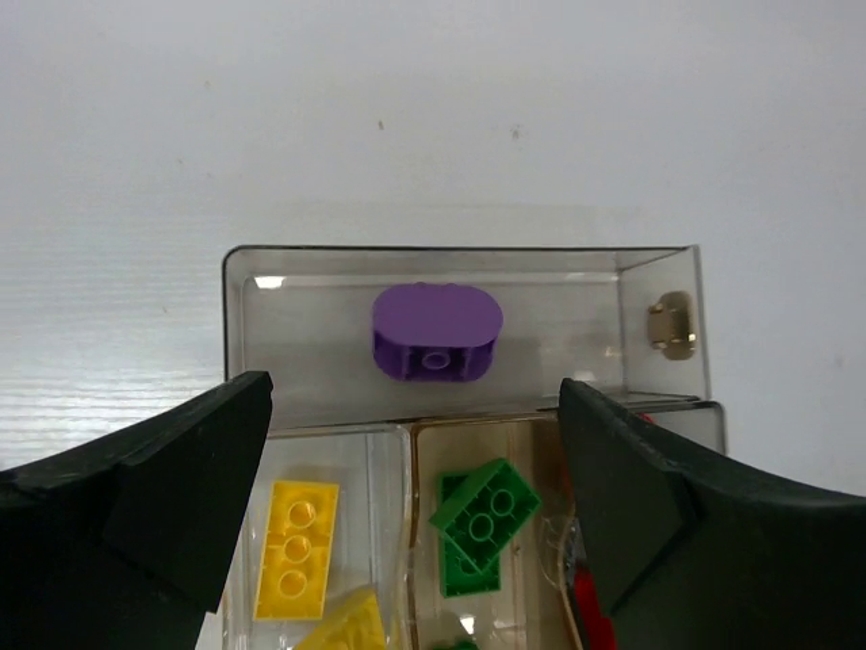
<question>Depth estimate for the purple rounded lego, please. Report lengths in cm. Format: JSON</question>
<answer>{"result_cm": 25.8}</answer>
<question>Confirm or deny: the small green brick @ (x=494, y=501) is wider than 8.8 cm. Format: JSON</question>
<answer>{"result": false}</answer>
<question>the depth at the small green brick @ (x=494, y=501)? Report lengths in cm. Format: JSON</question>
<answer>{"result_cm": 26.8}</answer>
